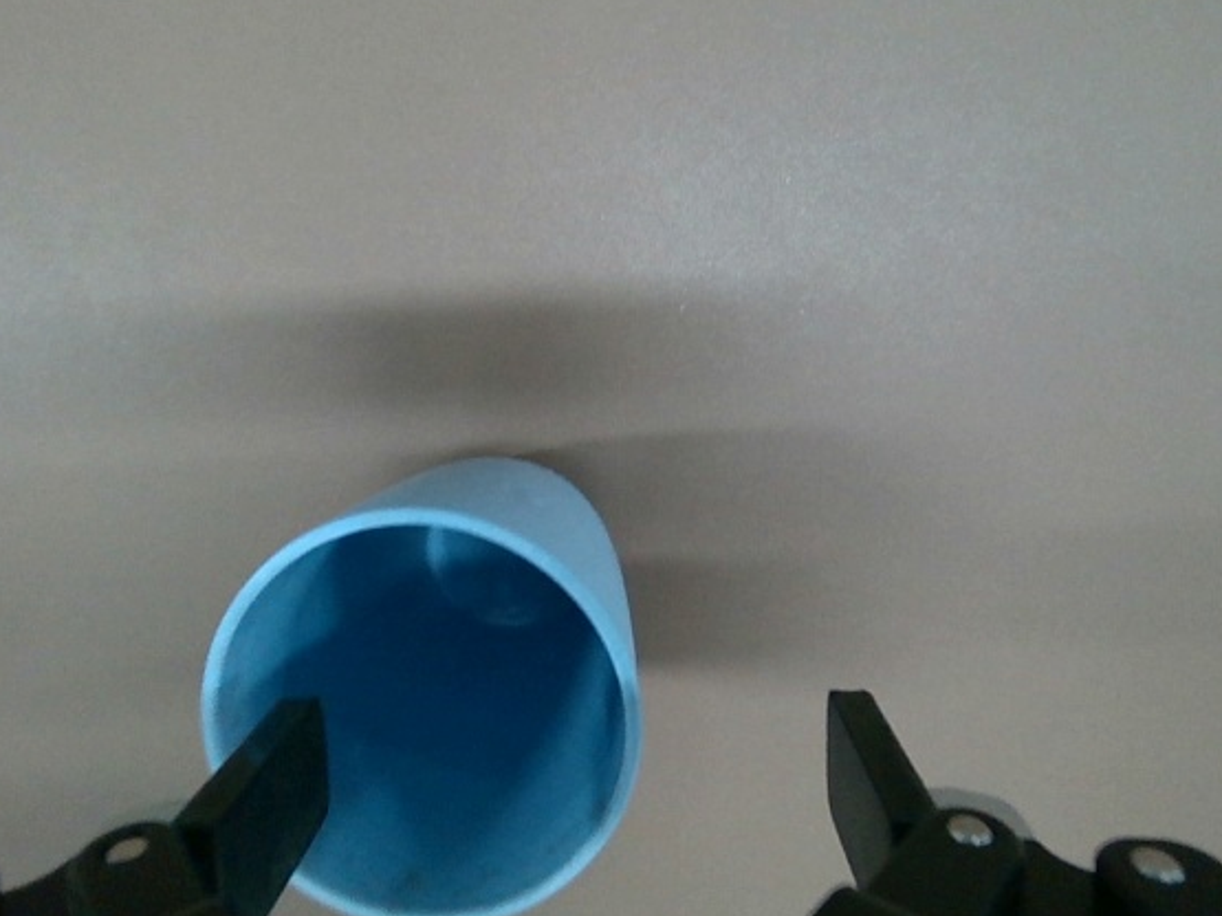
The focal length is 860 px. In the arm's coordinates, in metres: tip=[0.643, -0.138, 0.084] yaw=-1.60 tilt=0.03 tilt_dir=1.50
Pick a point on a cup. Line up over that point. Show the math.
Cup: at (426, 718)
Spot straight below the gripper: (601, 564)
Gap right in the picture ~ -0.042 m
Gap up in the picture ~ -0.025 m
Picture right, in the arm's axes = (cos(yaw), sin(yaw)) = (cos(-1.60), sin(-1.60)) = (-0.029, -1.000)
Picture up, in the arm's axes = (-sin(yaw), cos(yaw)) = (1.000, -0.029)
Move = gap right * picture right + gap up * picture up = -0.042 * (-0.029, -1.000) + (-0.025) * (1.000, -0.029) = (-0.024, 0.043) m
New position = tip + move = (0.643, -0.138) + (-0.024, 0.043) = (0.619, -0.095) m
Distance to move = sqrt((-0.024)**2 + 0.043**2) = 0.049 m
Lined up before moving (within 0.02 m)? 0.049 >= 0.02, so no
